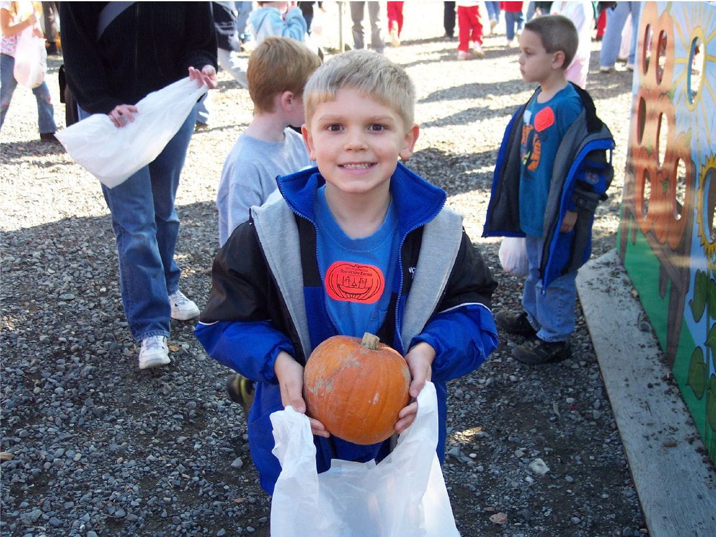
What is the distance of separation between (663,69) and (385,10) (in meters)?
9.72

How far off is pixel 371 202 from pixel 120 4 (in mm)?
2191

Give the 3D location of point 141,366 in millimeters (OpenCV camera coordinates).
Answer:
(-1273, 576, 4020)

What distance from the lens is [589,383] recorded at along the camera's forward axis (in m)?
3.97

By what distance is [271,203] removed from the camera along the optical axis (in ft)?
6.75

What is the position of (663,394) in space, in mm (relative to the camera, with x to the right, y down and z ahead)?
(1681, 692, 3758)

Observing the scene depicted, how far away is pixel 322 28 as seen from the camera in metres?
10.4

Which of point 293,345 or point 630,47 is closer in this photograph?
point 293,345

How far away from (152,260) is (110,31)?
1247 mm

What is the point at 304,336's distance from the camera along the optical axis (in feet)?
6.84

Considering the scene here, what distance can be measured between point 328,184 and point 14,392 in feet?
8.80

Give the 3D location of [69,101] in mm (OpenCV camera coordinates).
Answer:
(-1596, -923, 3781)

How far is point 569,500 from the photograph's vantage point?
311 centimetres

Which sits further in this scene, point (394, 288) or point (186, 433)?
point (186, 433)

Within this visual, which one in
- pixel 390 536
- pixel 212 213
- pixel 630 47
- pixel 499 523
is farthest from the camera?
pixel 630 47

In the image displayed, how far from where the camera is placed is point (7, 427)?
3562 millimetres

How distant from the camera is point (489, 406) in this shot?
12.6 feet

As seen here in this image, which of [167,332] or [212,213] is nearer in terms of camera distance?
[167,332]

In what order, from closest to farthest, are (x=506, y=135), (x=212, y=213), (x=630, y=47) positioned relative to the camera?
(x=506, y=135) < (x=212, y=213) < (x=630, y=47)

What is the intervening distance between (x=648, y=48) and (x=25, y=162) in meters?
6.79

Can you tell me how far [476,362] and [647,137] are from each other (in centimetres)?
314

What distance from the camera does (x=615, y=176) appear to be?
7.41m

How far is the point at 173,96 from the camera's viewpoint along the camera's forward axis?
12.3 feet
